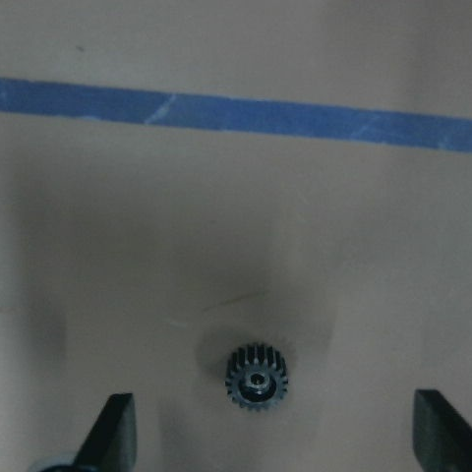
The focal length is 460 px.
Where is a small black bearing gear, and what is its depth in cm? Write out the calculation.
Pixel: (256, 383)
Edge pixels: (256, 343), (256, 409)
Apparent size = 409 - 343 = 66 px
Physical size ≈ 2.3 cm
Depth = focal length · physical size / apparent size = 460 · 2.3 / 66 = 16.0 cm
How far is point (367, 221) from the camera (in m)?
0.149
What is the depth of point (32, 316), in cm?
16.3
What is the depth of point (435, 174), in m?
0.143
